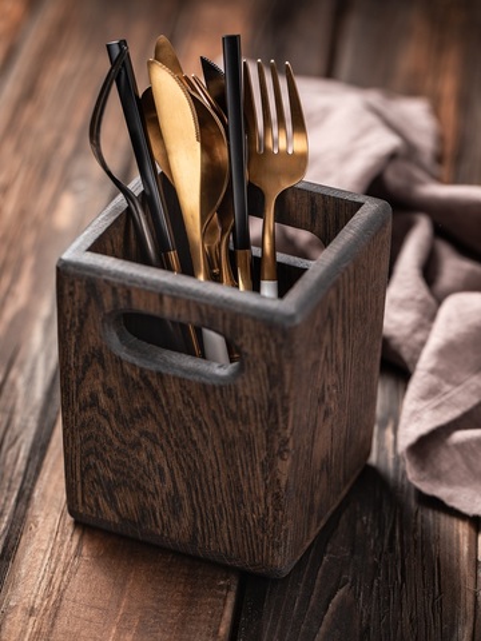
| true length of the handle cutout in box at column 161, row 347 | 6.3 centimeters |
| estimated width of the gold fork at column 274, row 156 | 2.5 centimeters |
